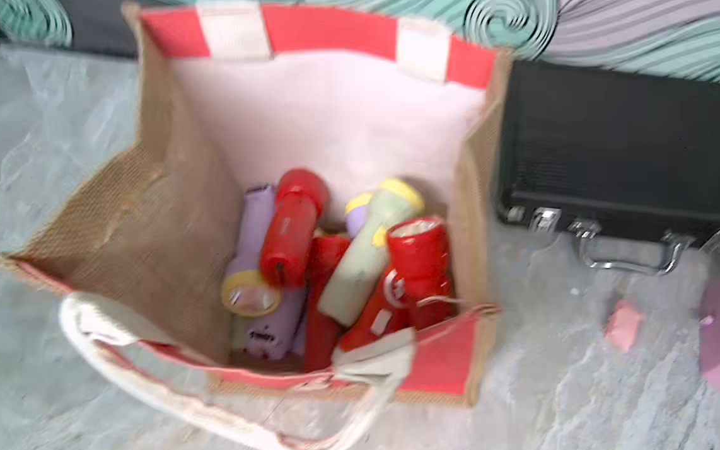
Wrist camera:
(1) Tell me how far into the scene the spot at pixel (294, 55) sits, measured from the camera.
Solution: 13.1 in.
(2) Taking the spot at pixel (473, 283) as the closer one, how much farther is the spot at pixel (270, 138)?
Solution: 5.6 in.
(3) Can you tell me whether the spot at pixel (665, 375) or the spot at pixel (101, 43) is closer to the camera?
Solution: The spot at pixel (665, 375).
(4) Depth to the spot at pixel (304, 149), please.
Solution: 15.7 in.
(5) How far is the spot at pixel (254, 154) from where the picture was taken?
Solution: 15.8 in.
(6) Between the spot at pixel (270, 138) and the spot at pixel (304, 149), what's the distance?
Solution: 1.1 in.
